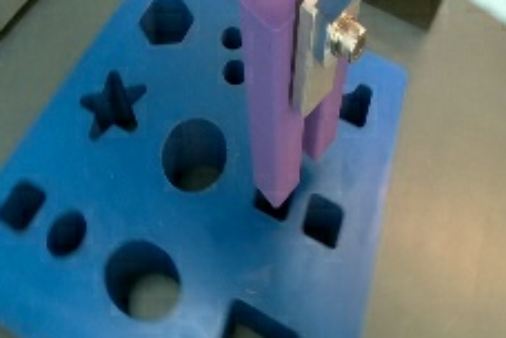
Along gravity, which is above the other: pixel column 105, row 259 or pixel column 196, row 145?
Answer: pixel column 105, row 259
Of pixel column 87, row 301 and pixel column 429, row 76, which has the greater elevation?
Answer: pixel column 87, row 301
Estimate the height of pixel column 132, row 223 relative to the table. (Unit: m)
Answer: 0.049 m
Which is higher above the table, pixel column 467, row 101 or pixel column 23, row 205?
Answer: pixel column 23, row 205
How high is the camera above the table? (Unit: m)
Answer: 0.247 m
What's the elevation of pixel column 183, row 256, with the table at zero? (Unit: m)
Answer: 0.049 m
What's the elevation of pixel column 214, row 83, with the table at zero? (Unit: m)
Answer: 0.049 m
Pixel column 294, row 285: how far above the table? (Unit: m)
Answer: 0.050 m
